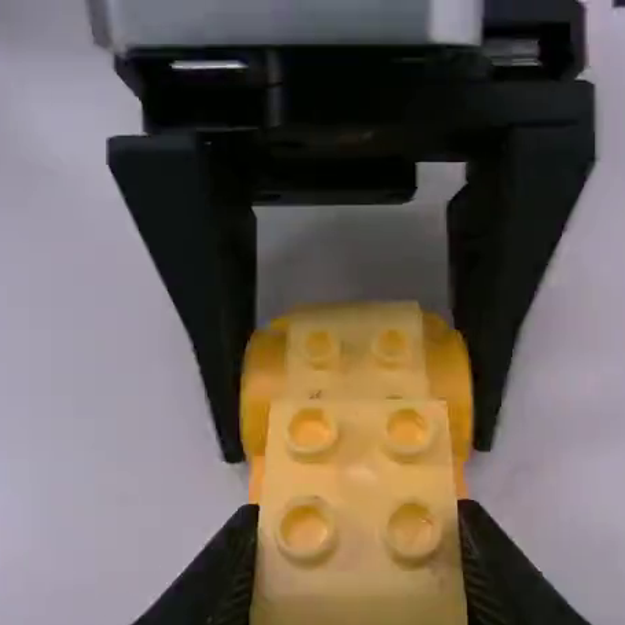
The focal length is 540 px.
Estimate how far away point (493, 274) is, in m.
0.120
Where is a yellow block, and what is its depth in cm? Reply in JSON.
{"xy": [360, 573], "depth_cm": 8.0}
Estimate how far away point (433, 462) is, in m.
0.091
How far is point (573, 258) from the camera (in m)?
0.186
